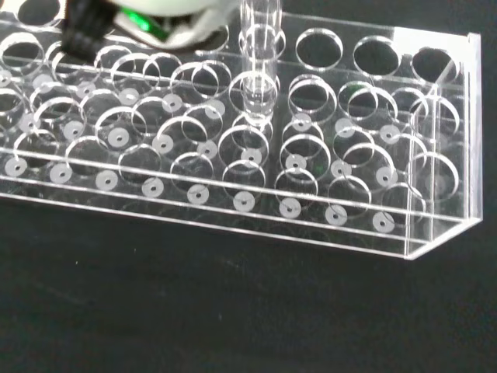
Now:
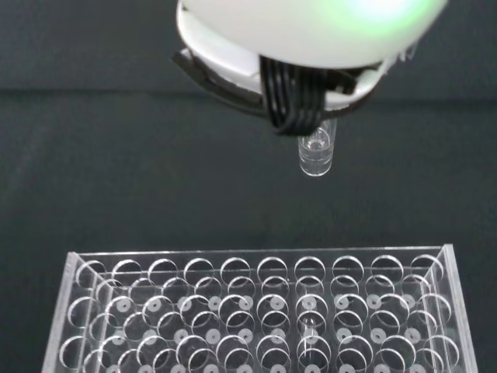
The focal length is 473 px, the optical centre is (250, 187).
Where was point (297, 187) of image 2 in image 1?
out of view
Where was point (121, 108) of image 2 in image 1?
out of view
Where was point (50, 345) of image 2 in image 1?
out of view
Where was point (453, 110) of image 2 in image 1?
out of view
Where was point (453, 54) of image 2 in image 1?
out of view
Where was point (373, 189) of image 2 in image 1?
out of view
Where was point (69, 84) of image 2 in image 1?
out of view
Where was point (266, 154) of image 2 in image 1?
out of view
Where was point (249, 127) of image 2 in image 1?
out of view
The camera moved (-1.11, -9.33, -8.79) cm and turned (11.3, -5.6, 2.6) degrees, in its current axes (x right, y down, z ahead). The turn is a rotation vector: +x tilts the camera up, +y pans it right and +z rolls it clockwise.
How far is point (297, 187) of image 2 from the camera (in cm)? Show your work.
In image 1: out of view, so can't triangulate
Depth ≈ 42.2 cm
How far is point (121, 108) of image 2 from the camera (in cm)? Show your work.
In image 1: out of view, so can't triangulate
Depth ≈ 48.8 cm
